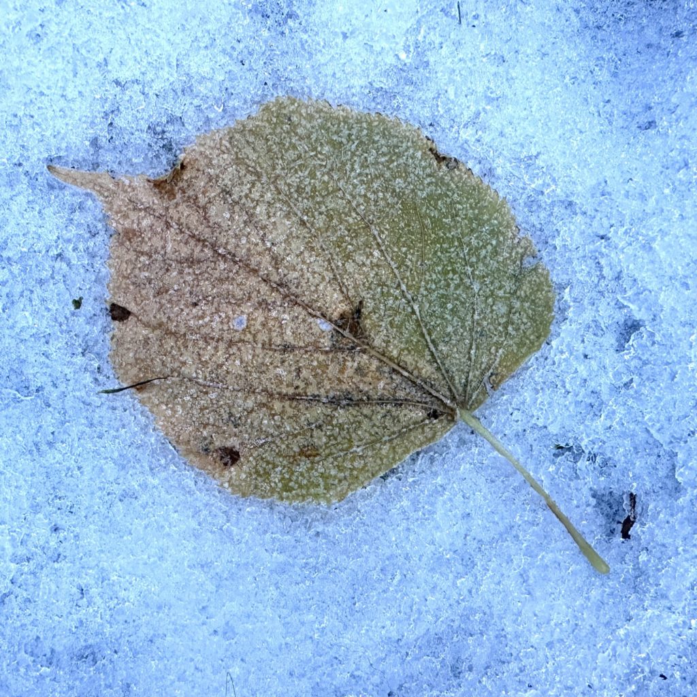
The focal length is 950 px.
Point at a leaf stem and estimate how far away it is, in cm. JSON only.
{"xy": [538, 487], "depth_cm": 13.2}
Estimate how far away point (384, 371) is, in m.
0.128
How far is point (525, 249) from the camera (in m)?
0.132
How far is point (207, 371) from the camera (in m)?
0.129
